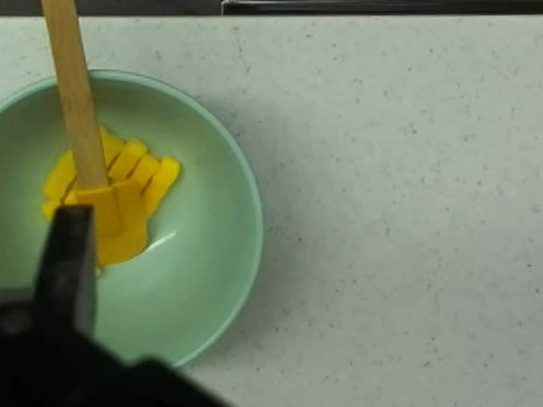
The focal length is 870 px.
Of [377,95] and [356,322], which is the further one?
[356,322]

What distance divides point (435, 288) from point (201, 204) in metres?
0.167

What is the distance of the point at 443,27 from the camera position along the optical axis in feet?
1.719

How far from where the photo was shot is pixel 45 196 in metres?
0.498

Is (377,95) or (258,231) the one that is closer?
(258,231)

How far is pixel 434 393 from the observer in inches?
23.16

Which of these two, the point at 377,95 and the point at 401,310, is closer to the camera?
the point at 377,95

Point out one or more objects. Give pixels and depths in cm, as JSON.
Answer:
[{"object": "bowl", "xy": [221, 266], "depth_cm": 47.6}]

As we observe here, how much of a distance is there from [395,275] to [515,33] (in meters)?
0.163

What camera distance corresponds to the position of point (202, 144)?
46.2cm

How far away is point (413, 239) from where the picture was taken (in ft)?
1.828

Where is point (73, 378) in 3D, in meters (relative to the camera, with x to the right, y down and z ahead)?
(-0.023, 0.020, 0.100)

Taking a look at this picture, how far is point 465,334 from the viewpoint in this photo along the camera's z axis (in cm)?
58.0

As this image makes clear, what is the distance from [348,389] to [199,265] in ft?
0.489

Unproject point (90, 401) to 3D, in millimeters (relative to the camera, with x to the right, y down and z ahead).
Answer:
(-19, 21, 93)

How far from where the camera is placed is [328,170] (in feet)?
1.761

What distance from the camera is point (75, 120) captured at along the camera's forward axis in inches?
16.38

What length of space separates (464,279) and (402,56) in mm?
148
